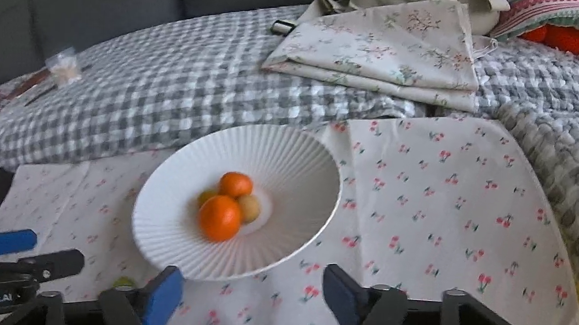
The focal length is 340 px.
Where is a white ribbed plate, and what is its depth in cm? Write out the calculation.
Position in the image: (292, 169)
Opposite edges: (134, 239), (337, 166)
Apparent size = sqrt((337 - 134)**2 + (239 - 166)**2) = 216 px
Physical size ~ 20.9 cm
Distance = focal length * physical size / apparent size = 340 * 20.9 / 216 = 32.9 cm
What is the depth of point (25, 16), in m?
0.924
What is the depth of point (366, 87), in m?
0.416
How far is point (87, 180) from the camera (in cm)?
47.9
